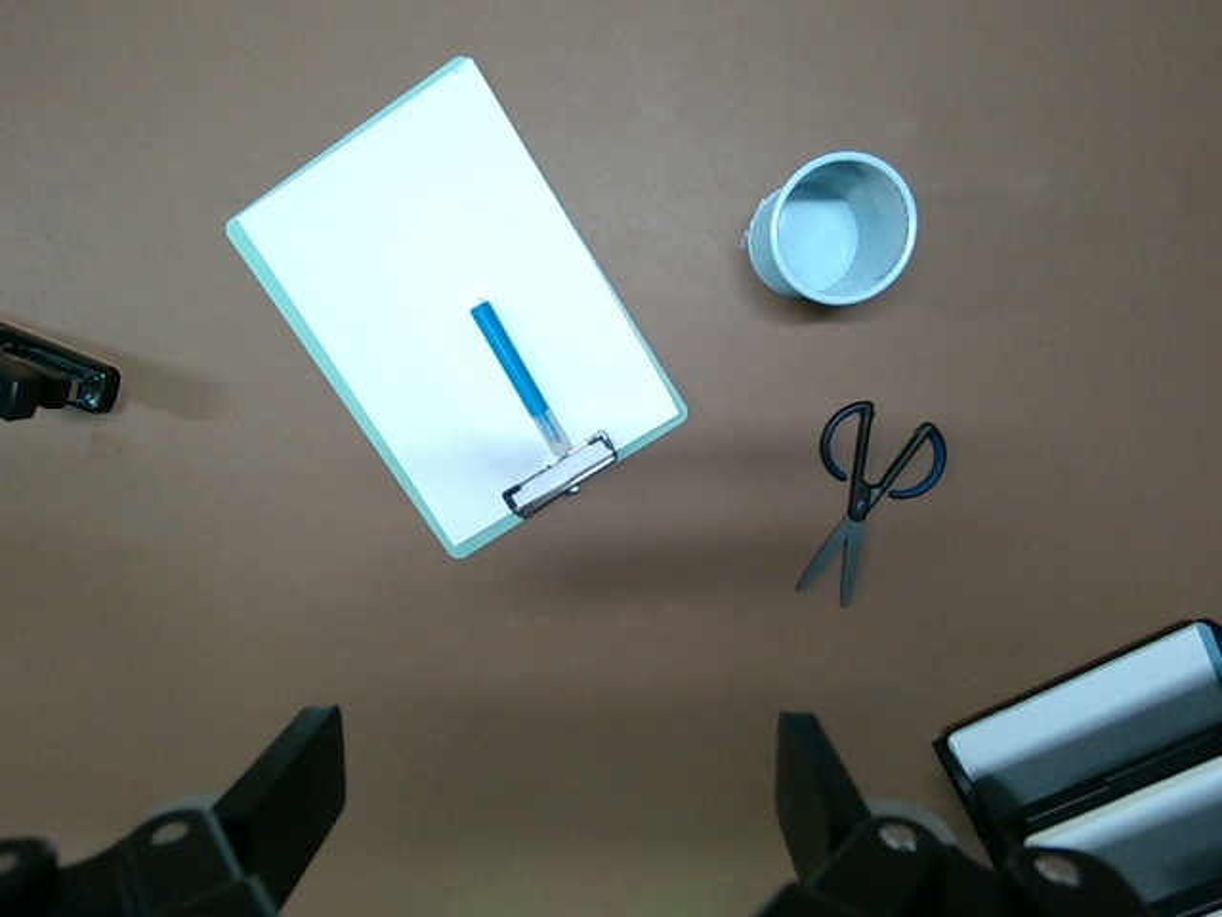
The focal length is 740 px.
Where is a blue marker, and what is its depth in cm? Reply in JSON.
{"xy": [485, 316], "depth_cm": 54.3}
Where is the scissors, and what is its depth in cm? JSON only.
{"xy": [846, 535], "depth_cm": 58.4}
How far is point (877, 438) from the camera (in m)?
0.570
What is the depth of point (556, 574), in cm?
59.6
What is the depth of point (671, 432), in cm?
57.2
